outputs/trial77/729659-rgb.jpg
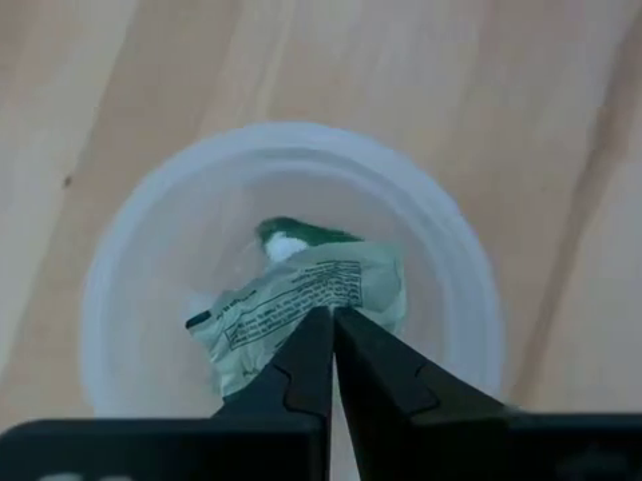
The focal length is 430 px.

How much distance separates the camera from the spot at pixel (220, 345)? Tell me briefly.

Approximately 11.7cm.

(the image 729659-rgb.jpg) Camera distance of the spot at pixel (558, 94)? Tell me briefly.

16.3cm.

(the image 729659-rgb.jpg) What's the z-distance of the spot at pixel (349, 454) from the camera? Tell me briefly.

That's 15.3cm.

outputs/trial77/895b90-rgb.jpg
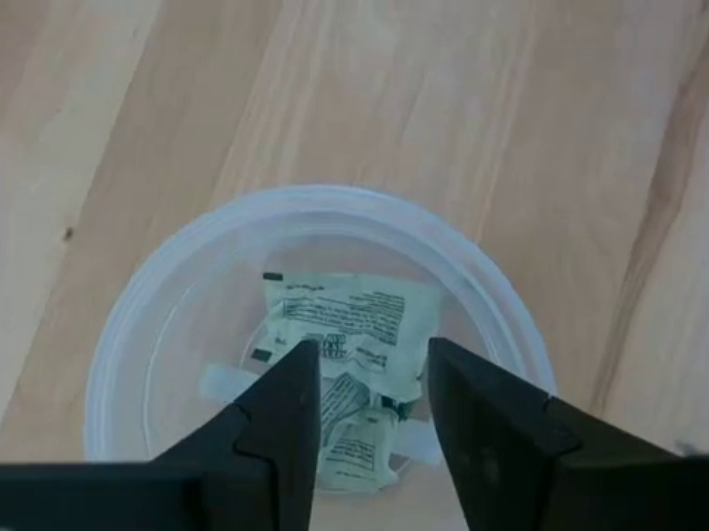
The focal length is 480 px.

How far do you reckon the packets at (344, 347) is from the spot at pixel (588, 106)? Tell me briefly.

Approximately 11.5cm.

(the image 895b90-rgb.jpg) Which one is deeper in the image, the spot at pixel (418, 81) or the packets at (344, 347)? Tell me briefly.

Looks like the spot at pixel (418, 81).

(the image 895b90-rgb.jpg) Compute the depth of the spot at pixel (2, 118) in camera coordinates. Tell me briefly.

17.9cm, roughly.

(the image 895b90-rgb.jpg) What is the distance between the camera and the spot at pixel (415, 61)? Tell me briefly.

Its depth is about 17.1cm.

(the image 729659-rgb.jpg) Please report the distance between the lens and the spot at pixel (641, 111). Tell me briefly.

The camera is 16.0cm from the spot at pixel (641, 111).

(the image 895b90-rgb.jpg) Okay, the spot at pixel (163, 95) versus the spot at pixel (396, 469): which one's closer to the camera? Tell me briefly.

Looks like the spot at pixel (396, 469).

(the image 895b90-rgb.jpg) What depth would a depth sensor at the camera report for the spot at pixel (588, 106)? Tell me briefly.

The camera is 16.4cm from the spot at pixel (588, 106).

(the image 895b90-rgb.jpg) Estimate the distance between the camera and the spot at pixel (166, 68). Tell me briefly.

Its depth is about 17.7cm.

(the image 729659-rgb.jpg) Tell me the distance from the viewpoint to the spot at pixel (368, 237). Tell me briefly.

15.5cm, roughly.

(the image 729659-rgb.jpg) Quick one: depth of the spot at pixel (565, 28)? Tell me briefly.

The camera is 16.5cm from the spot at pixel (565, 28).

